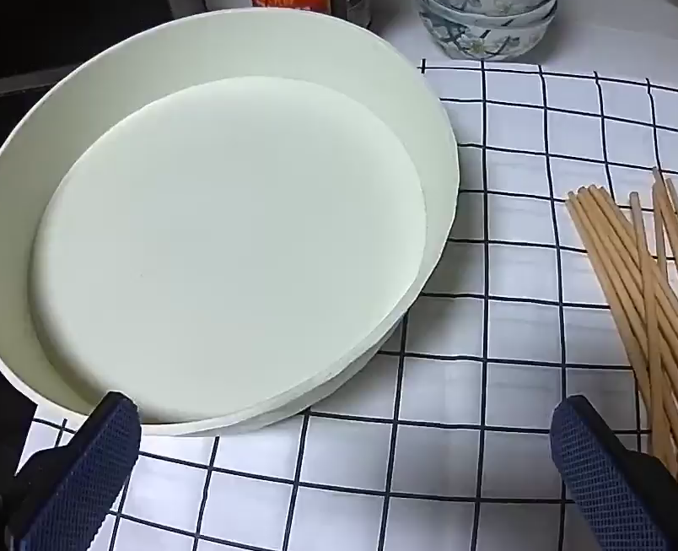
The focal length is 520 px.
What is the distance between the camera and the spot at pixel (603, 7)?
16.1 in or so.

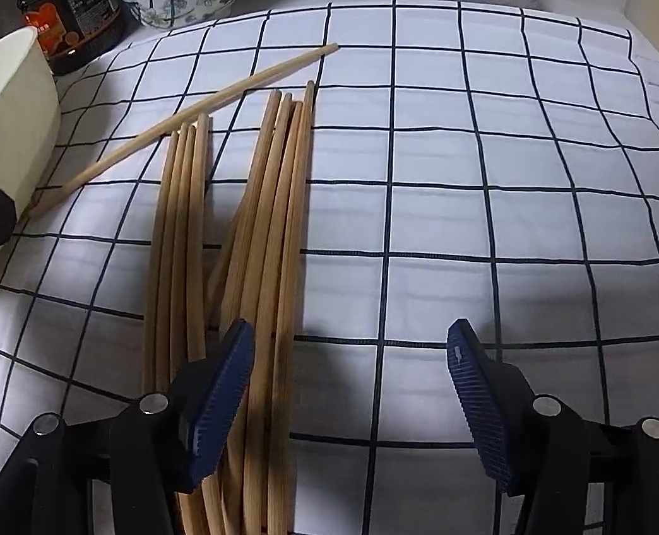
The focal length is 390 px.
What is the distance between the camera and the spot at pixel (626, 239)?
5.9 in or so.

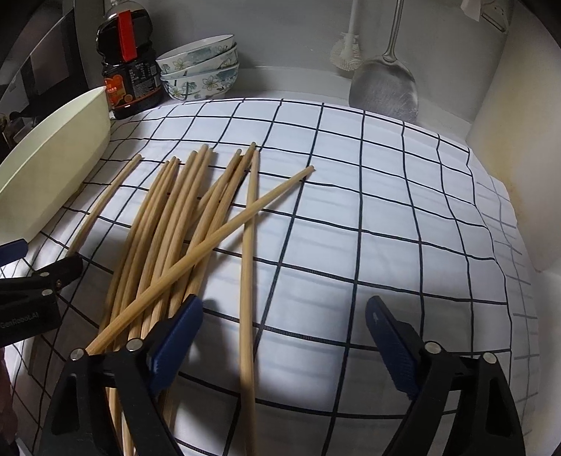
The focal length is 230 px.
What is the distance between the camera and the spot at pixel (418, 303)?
4.6 in or so.

